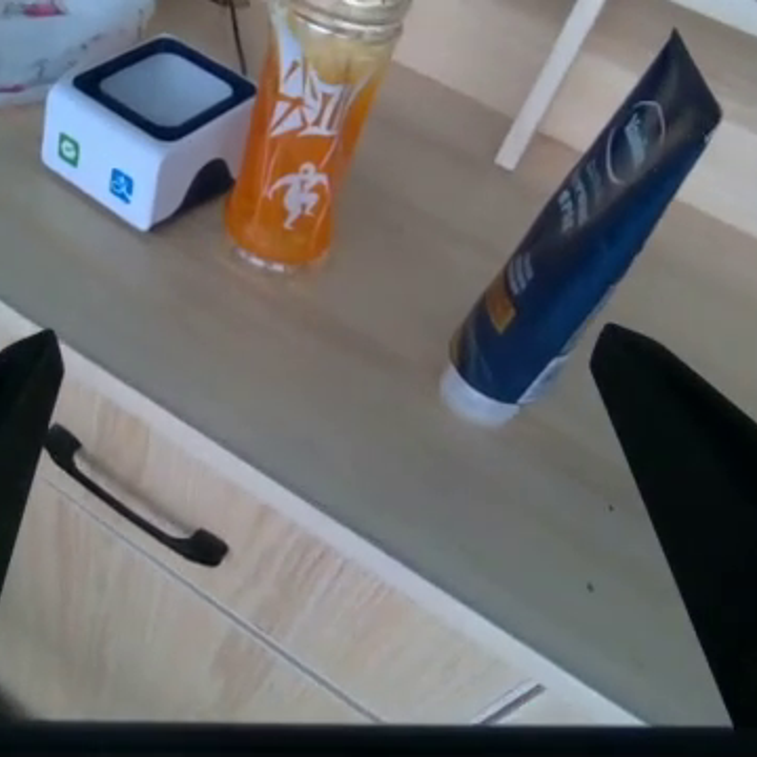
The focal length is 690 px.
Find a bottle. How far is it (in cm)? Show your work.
Position in the image: (316, 127)
Opposite edges: (253, 109), (358, 140)
Size in the image = sqrt((358 - 253)^2 + (140 - 109)^2) = 109 px
Real size: about 5.8 cm
Depth = focal length * real size / size in the image = 690 * 5.8 / 109 = 36.7 cm
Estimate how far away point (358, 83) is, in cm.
33.6
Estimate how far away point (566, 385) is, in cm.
42.9
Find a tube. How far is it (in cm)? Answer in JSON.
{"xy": [583, 242], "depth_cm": 29.1}
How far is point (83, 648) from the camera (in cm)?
71.6
